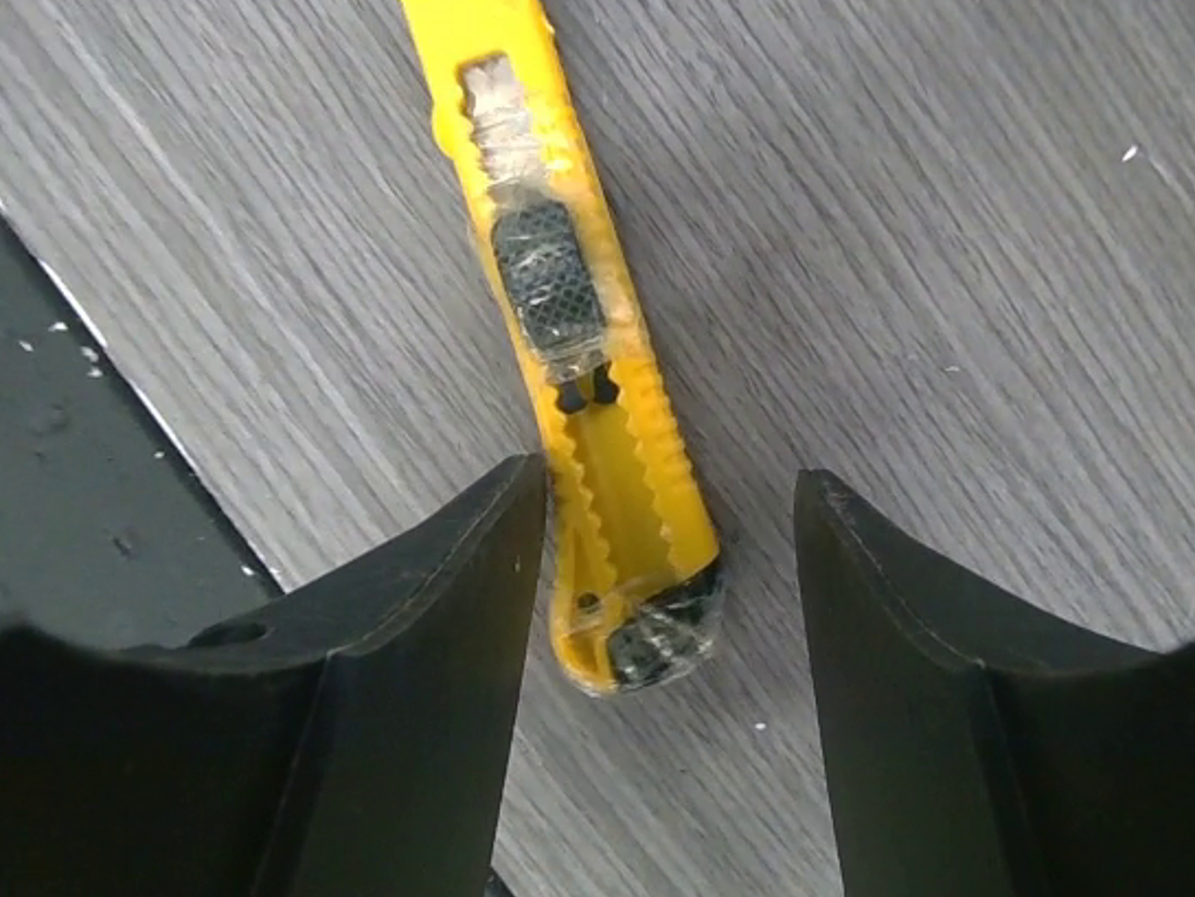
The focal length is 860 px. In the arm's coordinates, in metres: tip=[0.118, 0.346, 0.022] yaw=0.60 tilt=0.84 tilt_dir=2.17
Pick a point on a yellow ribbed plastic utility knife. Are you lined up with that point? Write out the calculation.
Yellow ribbed plastic utility knife: at (636, 602)
Where the gripper would land if lowered straight down: (664, 491)
Offset right in the image ≈ -0.004 m
Offset up in the image ≈ -0.019 m
Image right, in the arm's axes = (cos(yaw), sin(yaw)) = (cos(0.60), sin(0.60)) = (0.825, 0.565)
Image up, in the arm's axes = (-sin(yaw), cos(yaw)) = (-0.565, 0.825)
Move = offset right × image right + offset up × image up = -0.004 × (0.825, 0.565) + (-0.019) × (-0.565, 0.825) = (0.007, -0.018) m
Goal = tip + move = (0.118, 0.346) + (0.007, -0.018) = (0.125, 0.328) m
Distance to move = √(0.007² + (-0.018)²) = 0.019 m
Lined up (within 0.02 m)? 0.019 < 0.02, so yes
